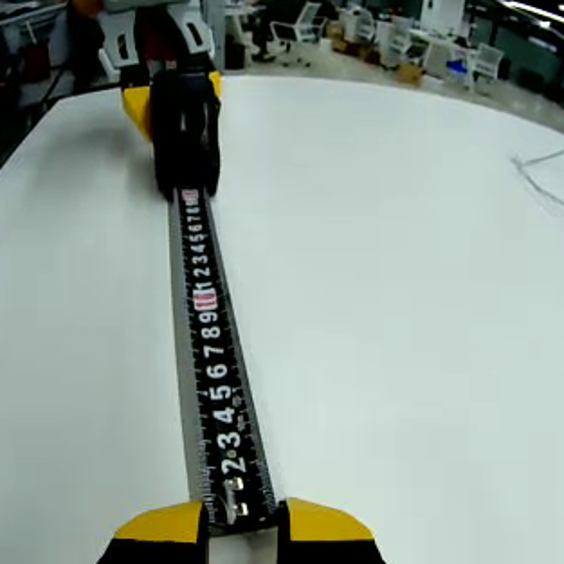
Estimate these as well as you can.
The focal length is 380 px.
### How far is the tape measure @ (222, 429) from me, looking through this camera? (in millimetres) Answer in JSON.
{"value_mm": 133}

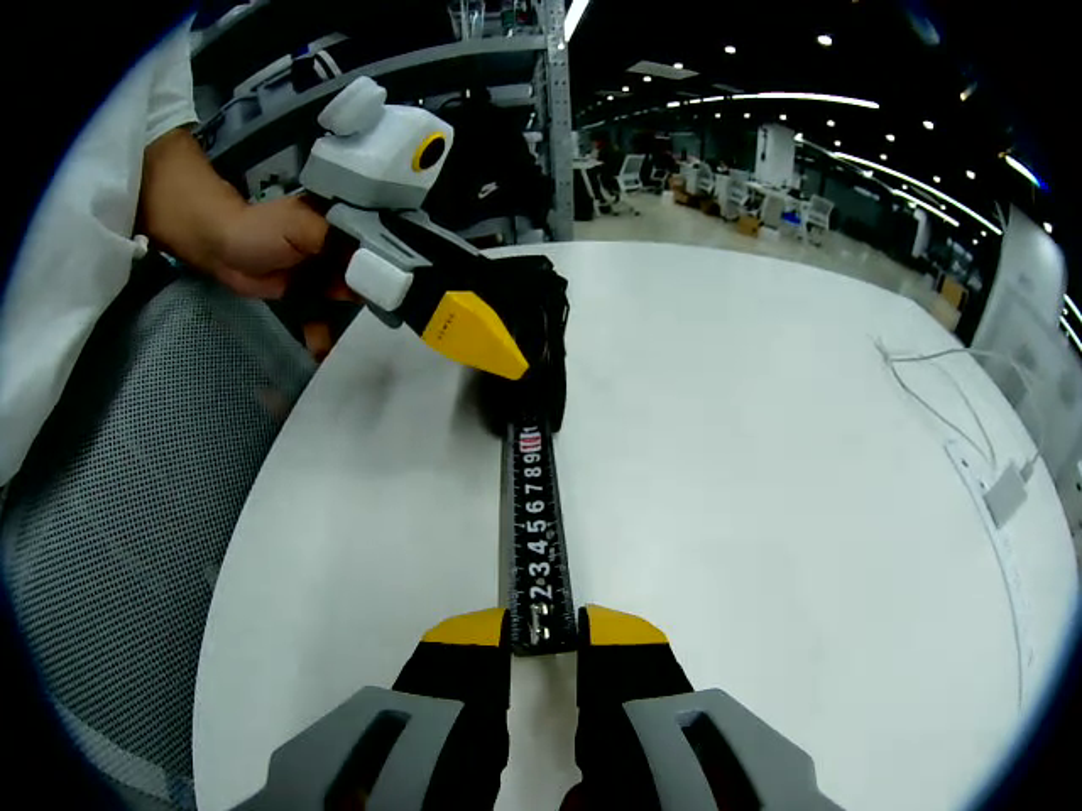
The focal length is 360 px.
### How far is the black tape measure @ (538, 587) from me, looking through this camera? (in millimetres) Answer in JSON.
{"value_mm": 115}

